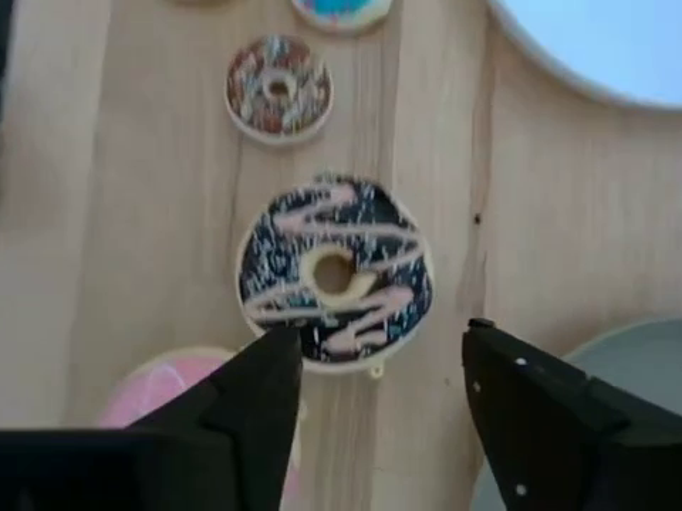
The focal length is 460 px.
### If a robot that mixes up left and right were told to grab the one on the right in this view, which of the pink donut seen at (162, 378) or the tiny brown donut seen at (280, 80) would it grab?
the pink donut

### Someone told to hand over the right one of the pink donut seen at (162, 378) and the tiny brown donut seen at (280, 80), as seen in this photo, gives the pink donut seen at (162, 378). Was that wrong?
yes

